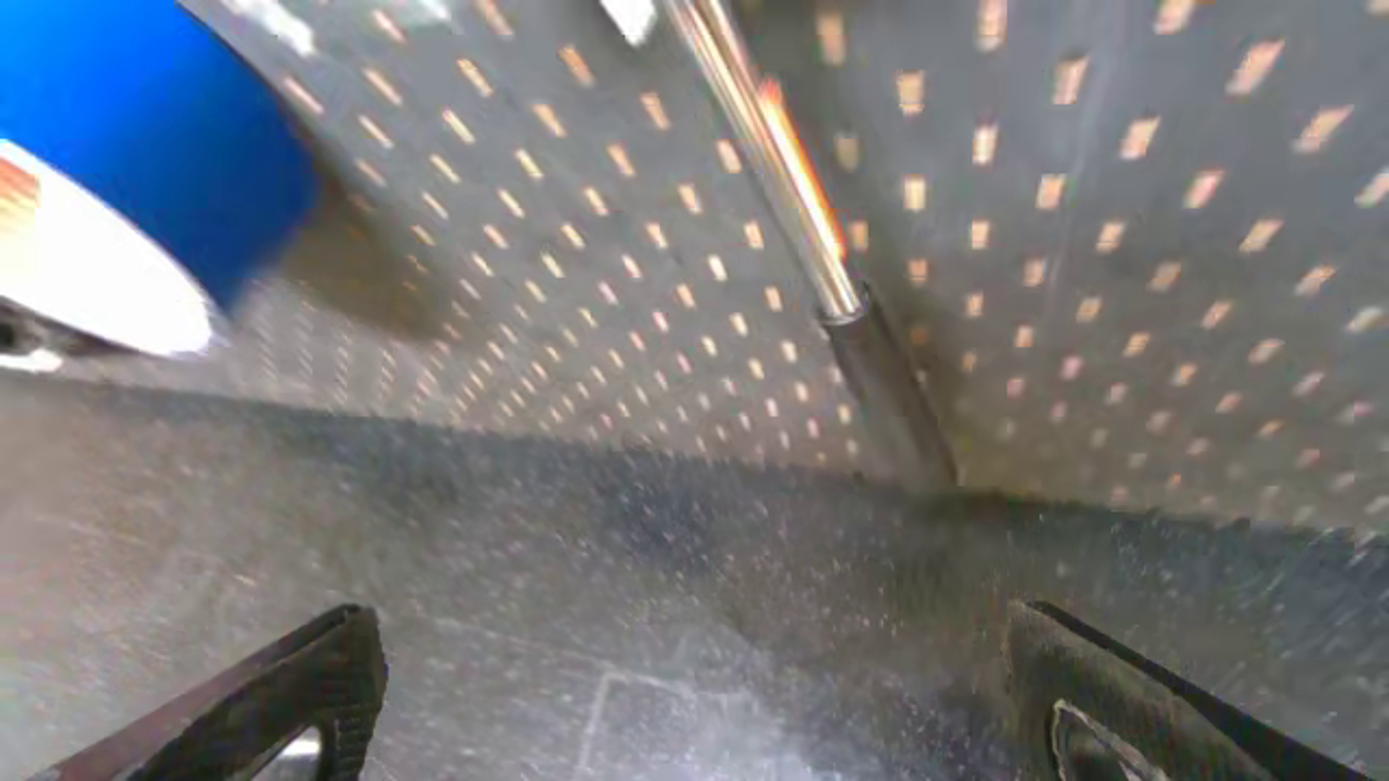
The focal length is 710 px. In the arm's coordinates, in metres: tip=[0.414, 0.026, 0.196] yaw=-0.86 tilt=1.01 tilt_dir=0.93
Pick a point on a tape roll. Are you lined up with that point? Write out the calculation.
Tape roll: pixel (131, 185)
Going straight down, the gripper lands at: (849, 709)
Offset right in the image ≈ -0.117 m
Offset up in the image ≈ 0.085 m
Image right, in the arm's axes = (cos(yaw), sin(yaw)) = (cos(-0.86), sin(-0.86)) = (0.652, -0.758)
Image up, in the arm's axes = (-sin(yaw), cos(yaw)) = (0.758, 0.652)
Move = offset right × image right + offset up × image up = -0.117 × (0.652, -0.758) + 0.085 × (0.758, 0.652) = (-0.012, 0.144) m
Goal = tip + move = (0.414, 0.026) + (-0.012, 0.144) = (0.402, 0.170) m
Length of the move = √((-0.012)² + 0.144²) = 0.144 m
Lined up (within 0.02 m)? 0.144 ≥ 0.02, so no
